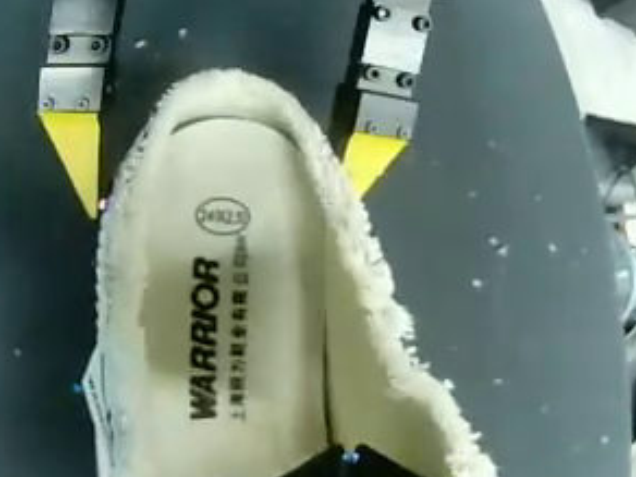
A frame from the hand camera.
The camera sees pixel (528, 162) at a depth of 25.1 cm.
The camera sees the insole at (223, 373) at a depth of 13.6 cm.
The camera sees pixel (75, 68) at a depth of 11.3 cm.
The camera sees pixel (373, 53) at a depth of 13.8 cm.
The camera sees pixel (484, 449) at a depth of 20.0 cm.
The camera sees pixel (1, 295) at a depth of 14.1 cm.
